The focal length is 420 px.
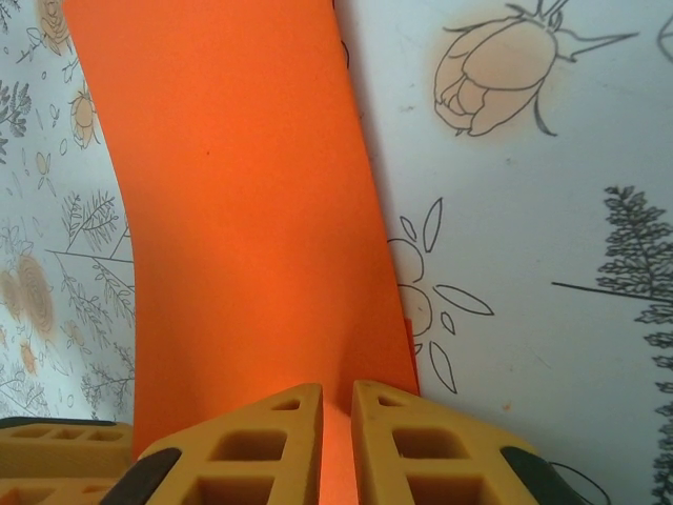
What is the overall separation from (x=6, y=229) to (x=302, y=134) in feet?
0.708

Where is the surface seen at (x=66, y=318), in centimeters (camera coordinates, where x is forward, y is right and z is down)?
(19.3, -12.7, 3.1)

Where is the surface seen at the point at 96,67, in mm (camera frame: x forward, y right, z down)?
(129, -76, -58)

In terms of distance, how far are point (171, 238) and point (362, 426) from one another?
8.0cm

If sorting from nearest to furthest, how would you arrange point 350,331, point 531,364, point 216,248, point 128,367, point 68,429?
point 531,364 < point 350,331 < point 216,248 < point 68,429 < point 128,367

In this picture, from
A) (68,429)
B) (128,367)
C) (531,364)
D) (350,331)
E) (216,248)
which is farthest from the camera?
(128,367)

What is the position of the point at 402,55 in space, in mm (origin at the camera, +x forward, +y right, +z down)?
(72, 11, -34)

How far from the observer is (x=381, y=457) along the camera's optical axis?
2.45 inches

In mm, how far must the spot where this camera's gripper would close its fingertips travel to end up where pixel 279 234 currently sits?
41

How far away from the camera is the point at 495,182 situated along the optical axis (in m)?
0.067

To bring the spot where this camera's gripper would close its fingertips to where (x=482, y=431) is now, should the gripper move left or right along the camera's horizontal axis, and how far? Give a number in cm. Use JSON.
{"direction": "right", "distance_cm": 2.4}

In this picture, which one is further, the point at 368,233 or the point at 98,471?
the point at 98,471

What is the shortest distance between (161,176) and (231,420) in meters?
0.076

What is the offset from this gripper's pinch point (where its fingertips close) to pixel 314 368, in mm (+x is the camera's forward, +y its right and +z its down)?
(5, -6, -6)

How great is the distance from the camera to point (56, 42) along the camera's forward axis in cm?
14.6

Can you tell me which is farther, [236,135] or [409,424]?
[236,135]

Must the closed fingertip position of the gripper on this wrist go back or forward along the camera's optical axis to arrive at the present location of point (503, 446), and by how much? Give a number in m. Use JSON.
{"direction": "back", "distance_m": 0.029}

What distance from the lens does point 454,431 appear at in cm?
7.0

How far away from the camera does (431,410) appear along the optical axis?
76 millimetres

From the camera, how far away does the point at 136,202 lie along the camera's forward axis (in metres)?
0.132

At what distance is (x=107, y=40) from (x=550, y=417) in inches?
5.78

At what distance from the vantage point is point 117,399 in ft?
0.578

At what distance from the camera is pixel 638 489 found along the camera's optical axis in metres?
0.063

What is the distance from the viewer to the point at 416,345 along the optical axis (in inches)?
3.23

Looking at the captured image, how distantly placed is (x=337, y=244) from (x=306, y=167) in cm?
1.7

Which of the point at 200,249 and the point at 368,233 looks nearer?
the point at 368,233
